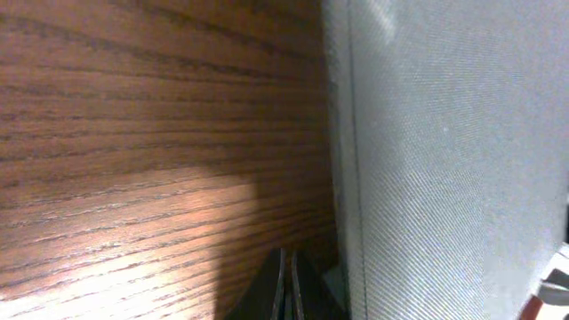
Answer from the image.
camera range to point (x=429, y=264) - 3 inches.
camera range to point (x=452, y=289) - 4 inches.
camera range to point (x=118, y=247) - 4 inches.
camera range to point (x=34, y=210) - 3 inches.
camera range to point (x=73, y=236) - 4 inches.
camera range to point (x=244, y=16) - 4 inches.
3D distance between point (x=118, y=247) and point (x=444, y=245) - 4 inches.
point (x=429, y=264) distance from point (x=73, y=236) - 4 inches.
